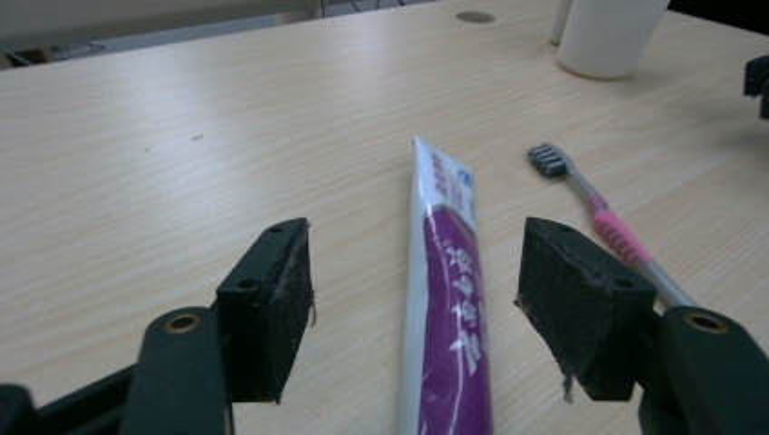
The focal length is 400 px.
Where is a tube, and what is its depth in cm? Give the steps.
Position in the image: (445, 272)
Endpoints: (407, 286), (483, 286)
Size in pixels = 483 - 407 = 76 px
True size ≈ 3.3 cm
Distance = focal length · true size / size in pixels = 400 · 3.3 / 76 = 17.4 cm
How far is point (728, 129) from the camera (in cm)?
31.2
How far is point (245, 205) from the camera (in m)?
0.244
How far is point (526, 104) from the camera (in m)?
0.349
